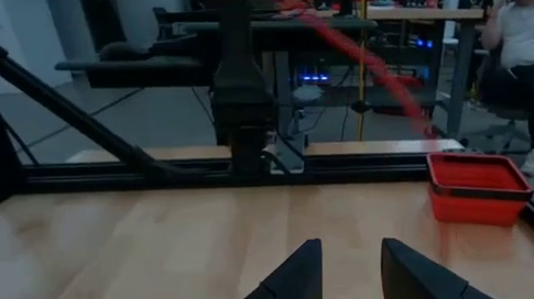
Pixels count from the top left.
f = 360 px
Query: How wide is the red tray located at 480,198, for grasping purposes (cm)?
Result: 11.2 centimetres.
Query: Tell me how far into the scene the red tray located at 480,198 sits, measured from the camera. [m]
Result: 0.415 metres.
